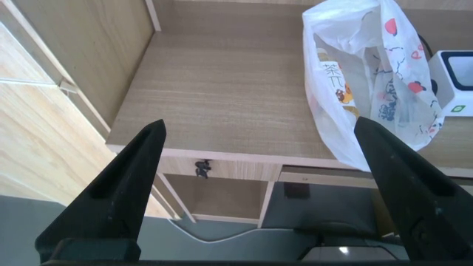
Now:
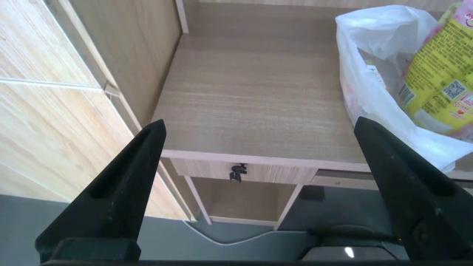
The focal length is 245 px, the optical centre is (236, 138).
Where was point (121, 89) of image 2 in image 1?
[79, 85]
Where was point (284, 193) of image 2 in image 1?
[263, 190]
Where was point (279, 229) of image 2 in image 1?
[263, 227]
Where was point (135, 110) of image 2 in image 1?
[98, 107]
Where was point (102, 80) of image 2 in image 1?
[56, 77]
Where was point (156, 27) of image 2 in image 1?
[121, 25]
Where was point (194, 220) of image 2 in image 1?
[178, 218]
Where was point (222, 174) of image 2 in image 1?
[188, 170]
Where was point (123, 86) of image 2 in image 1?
[81, 82]
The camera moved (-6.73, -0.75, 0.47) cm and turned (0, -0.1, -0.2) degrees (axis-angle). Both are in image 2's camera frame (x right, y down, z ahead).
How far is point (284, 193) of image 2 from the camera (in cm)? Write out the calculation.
In image 1: (263, 190)
Lens distortion: small
Corrected for the turn = (263, 190) rotated by (0, 0.1, 0.2) degrees = (263, 190)
Shift in x = 263 - 284 = -21 px
Pixels from centre = 263 - 236 = 27 px
Depth = (focal length · move right - pixels from centre · move ahead) / shift = (245 · (-6.73) - 27 · 0.47) / (-21) = (-1648.85 - 12.69) / (-21) = -1661.54 / (-21) = 79.1 cm
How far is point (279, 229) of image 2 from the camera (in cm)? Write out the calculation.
In image 1: (263, 227)
Lens distortion: small
Corrected for the turn = (263, 227) rotated by (0, 0.1, 0.2) degrees = (263, 227)
Shift in x = 263 - 279 = -16 px
Pixels from centre = 263 - 236 = 27 px
Depth = (focal length · move right - pixels from centre · move ahead) / shift = (245 · (-6.73) - 27 · 0.47) / (-16) = (-1648.85 - 12.69) / (-16) = -1661.54 / (-16) = 103.8 cm
